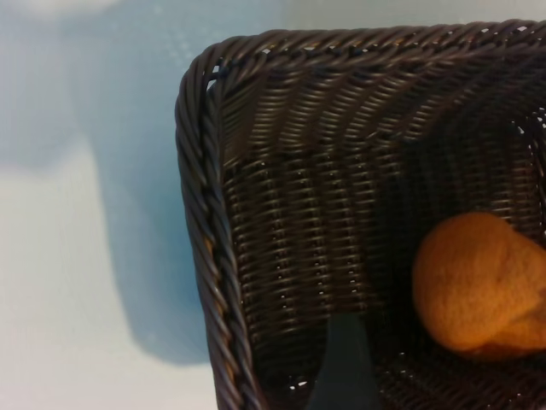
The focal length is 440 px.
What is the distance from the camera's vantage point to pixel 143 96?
173mm

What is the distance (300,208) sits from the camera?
18.3cm

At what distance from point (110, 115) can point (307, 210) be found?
3.39 inches

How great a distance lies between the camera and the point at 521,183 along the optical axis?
221 mm

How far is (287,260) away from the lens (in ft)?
0.595

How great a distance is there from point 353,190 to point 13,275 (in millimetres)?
135

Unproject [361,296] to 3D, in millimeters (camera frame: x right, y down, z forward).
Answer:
(36, 45, 191)

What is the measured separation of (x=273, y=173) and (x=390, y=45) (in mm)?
68

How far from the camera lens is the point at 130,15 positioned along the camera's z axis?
0.561 feet

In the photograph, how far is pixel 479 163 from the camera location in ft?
0.696

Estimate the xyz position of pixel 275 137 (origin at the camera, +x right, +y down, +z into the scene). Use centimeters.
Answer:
(-0.1, -2.2, 17.3)

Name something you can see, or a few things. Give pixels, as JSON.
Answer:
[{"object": "basket", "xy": [200, 213]}, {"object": "orange", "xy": [478, 285]}]

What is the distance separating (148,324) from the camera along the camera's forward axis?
0.174 metres

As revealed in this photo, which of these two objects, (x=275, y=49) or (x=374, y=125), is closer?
(x=275, y=49)

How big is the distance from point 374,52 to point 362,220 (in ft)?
0.257

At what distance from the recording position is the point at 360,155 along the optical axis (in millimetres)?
192
